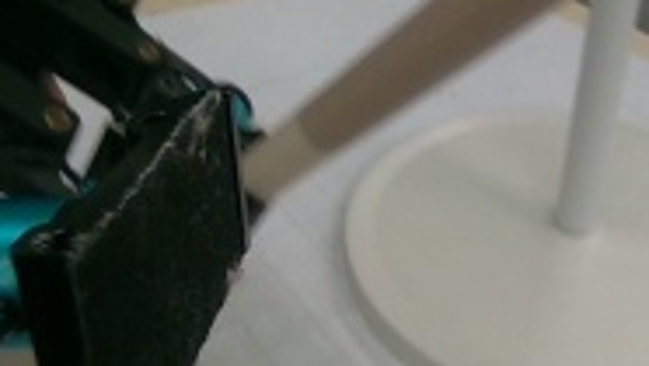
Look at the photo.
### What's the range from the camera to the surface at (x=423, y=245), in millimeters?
335

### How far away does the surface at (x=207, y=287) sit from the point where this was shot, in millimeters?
94

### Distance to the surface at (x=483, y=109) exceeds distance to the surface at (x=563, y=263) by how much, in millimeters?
127

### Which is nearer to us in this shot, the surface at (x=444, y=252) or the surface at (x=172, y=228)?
surface at (x=172, y=228)

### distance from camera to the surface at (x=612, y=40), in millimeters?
281

